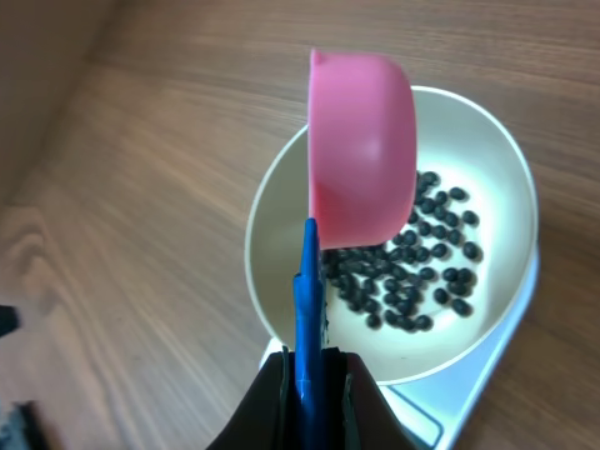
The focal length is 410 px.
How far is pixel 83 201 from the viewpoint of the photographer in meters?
0.624

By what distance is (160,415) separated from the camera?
0.408 meters

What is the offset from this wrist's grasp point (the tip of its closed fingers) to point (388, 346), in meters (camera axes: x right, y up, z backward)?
(0.051, -0.041, -0.156)

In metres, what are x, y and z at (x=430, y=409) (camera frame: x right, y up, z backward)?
(0.082, -0.115, -0.248)

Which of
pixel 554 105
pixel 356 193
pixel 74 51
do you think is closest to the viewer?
pixel 356 193

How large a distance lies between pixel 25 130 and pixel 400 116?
2.803 feet

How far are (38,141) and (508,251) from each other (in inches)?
33.74

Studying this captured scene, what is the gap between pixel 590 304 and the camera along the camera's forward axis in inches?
9.25

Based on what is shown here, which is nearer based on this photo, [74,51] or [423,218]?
[423,218]

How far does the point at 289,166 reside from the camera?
274 mm

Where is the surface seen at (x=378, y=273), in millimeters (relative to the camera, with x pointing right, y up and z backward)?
(52, -32, -269)

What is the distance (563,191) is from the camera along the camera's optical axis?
10.26 inches

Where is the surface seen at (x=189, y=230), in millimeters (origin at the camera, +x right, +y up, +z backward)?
(-125, -6, -465)

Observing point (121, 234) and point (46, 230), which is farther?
point (46, 230)

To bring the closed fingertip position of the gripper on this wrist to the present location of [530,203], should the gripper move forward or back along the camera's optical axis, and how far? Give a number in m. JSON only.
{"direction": "forward", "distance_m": 0.084}

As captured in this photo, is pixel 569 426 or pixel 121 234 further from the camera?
pixel 121 234

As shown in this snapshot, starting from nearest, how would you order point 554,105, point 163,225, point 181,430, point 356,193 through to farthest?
point 356,193 → point 554,105 → point 181,430 → point 163,225

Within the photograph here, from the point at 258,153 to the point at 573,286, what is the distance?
311mm

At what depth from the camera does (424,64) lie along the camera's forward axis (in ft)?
1.149

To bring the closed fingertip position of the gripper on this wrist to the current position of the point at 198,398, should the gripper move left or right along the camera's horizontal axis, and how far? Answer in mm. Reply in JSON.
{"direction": "left", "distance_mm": 100}

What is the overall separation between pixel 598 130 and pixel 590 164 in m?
0.025

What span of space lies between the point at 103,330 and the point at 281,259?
0.337 metres

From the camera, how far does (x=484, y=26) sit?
1.076 ft

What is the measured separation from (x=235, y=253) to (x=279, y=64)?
220mm

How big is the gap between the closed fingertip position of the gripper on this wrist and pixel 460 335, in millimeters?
158

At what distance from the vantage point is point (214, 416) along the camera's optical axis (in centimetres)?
37.0

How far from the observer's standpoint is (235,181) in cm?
44.5
